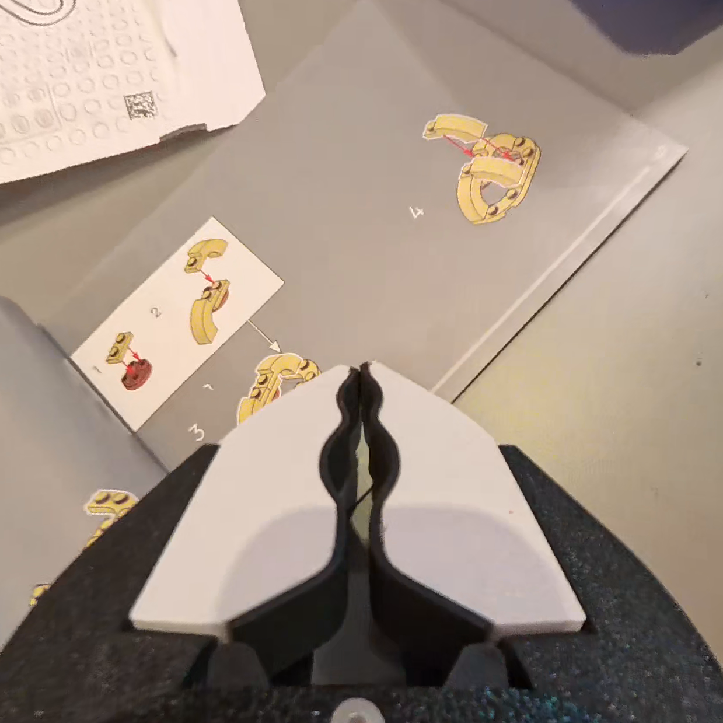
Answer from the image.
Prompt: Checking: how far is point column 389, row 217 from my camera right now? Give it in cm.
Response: 16.1 centimetres

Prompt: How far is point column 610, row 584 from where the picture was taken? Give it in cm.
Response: 6.5 centimetres

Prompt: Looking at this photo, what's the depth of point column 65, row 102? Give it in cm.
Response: 18.8 centimetres

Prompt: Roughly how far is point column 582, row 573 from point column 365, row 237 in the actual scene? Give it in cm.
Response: 12.2 centimetres

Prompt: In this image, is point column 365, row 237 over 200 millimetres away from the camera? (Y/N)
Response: N

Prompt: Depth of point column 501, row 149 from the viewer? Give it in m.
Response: 0.161 metres

